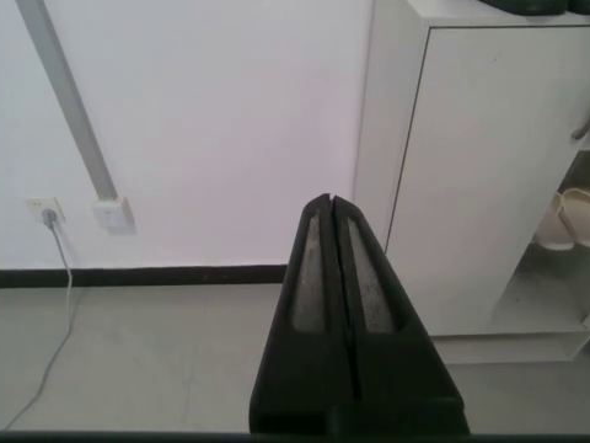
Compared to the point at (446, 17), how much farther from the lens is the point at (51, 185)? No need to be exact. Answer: 46 centimetres
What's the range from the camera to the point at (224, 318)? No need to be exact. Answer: 102 centimetres
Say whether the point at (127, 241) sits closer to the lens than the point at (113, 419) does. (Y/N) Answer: N
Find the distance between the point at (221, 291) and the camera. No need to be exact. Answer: 107 centimetres
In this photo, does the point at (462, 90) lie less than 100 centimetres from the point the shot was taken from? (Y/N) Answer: Y
